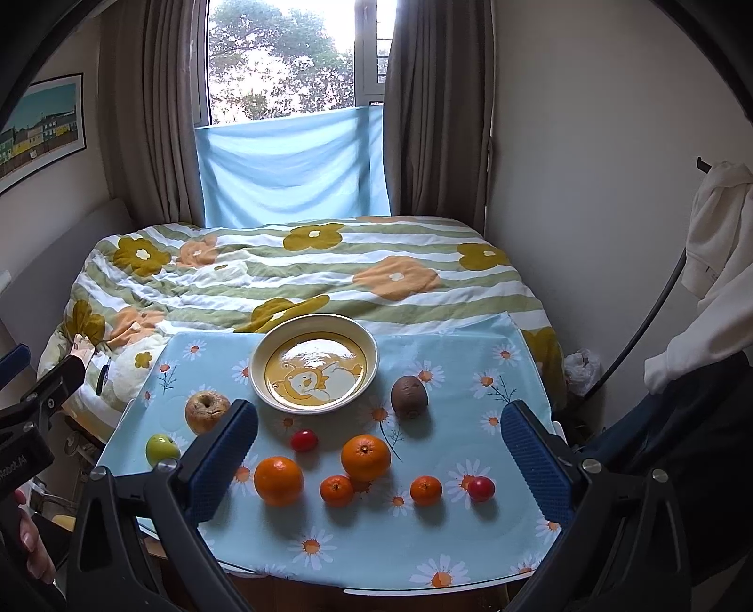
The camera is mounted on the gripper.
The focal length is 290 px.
Operator: Teleop here, how wide is the brown kiwi so I can set the jaws in meters? Answer in JSON.
Robot: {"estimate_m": 0.051}
Operator: which one closer to camera, the table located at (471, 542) or the yellow bowl? Answer in JSON.
Robot: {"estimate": "table"}
Operator: The brown kiwi is how far from the camera in meters? Answer in JSON.
Robot: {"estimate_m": 0.370}
